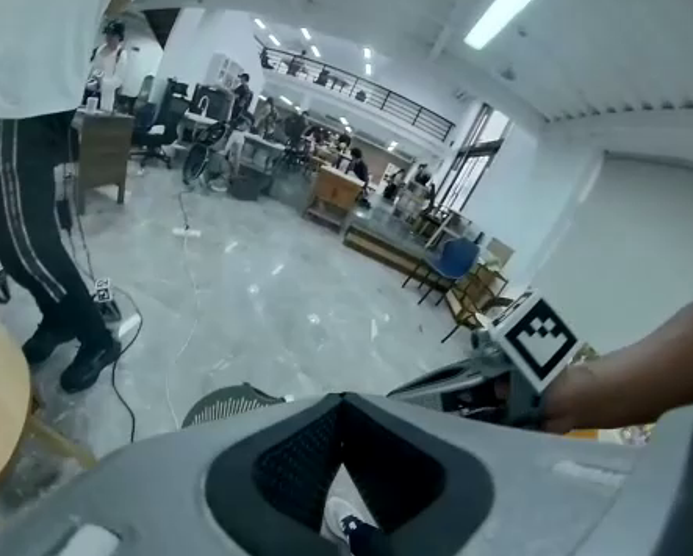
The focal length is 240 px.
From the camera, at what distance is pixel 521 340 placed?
0.173 metres

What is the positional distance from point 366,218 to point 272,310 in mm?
2740

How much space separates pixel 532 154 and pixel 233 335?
434.3cm

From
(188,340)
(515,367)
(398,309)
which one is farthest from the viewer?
(398,309)

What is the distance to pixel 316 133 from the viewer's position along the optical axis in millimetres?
4219

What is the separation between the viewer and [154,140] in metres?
2.563

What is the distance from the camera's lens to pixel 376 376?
54.04 inches

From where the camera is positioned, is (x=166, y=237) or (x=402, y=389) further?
(x=166, y=237)

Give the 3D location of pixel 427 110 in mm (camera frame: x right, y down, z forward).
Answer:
(1699, -3499, 4196)

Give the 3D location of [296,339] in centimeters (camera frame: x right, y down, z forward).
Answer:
(-29.6, 36.1, 135.7)

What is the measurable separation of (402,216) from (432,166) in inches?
55.35

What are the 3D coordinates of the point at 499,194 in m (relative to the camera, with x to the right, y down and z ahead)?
(2.505, -1.357, 3.365)

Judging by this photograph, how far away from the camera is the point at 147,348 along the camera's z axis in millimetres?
854

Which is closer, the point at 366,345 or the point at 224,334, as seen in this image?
the point at 224,334

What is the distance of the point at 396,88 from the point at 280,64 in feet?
8.107

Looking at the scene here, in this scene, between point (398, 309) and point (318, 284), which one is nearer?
point (318, 284)

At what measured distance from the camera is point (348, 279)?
2.295 m

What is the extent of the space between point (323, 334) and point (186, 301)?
84.2 centimetres

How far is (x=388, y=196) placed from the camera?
5.130 meters

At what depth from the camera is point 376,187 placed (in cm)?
505.2

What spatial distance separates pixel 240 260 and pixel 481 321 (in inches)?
76.20

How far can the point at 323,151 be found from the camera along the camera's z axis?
400.7cm

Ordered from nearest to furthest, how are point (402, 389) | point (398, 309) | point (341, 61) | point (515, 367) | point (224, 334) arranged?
point (515, 367) < point (402, 389) < point (224, 334) < point (398, 309) < point (341, 61)
